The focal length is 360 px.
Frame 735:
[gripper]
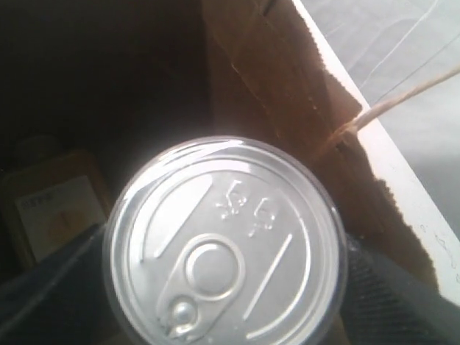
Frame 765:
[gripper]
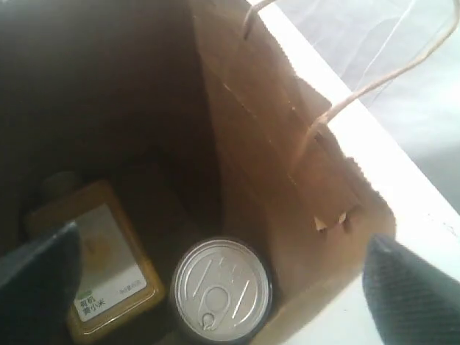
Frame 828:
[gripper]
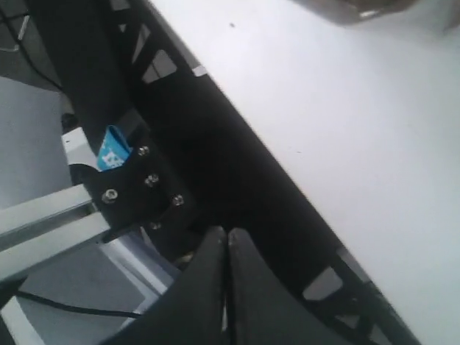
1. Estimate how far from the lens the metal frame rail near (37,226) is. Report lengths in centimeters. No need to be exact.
20 cm
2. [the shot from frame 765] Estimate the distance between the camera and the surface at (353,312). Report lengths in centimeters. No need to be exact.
11 cm
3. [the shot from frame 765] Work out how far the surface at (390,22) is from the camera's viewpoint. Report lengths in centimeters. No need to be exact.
56 cm
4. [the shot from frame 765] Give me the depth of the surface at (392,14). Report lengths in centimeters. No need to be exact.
55 cm
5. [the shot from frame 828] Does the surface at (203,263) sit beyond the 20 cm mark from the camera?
no
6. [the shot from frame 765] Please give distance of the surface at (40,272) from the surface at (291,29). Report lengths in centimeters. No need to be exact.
58 cm
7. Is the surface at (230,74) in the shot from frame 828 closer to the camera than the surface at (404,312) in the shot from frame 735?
no
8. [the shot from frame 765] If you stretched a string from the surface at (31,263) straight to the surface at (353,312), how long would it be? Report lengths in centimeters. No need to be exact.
9 cm
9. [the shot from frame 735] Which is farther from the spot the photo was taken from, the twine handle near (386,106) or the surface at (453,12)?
the twine handle near (386,106)
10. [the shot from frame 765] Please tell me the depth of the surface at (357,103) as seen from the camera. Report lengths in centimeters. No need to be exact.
55 cm
